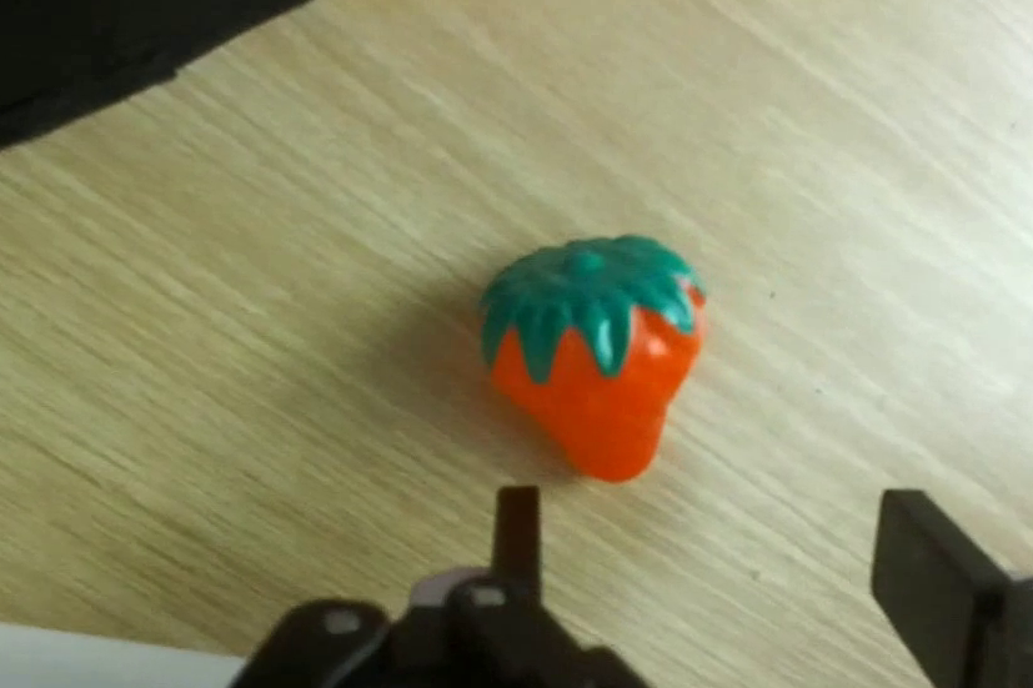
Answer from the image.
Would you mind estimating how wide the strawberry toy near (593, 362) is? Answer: 4.2 cm
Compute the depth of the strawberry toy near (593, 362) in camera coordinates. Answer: 16.6 cm
